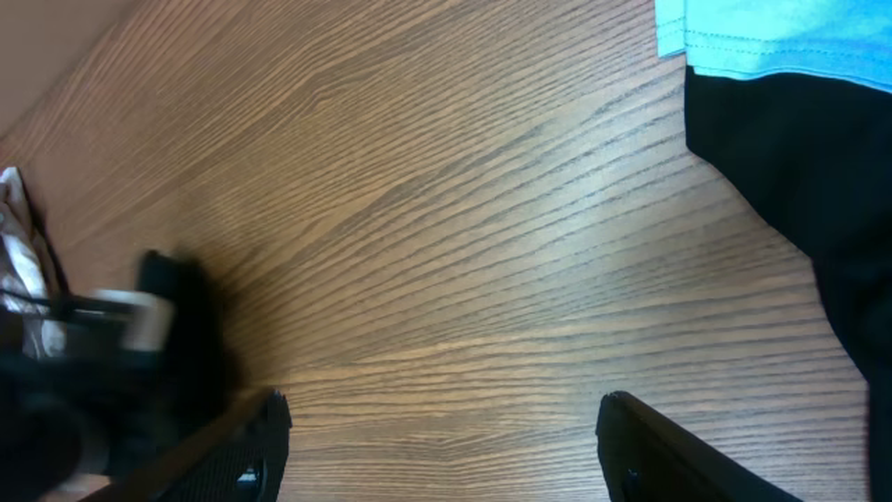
Question: do i go right to grab the black garment located at x=790, y=131?
Answer: Yes

Question: Gripper-frame vertical error to the black garment located at x=790, y=131 in inches?
Answer: Up 1.4 inches

Question: How far to go forward till I'm level with the black garment located at x=790, y=131 in inches?
Answer: 5.4 inches

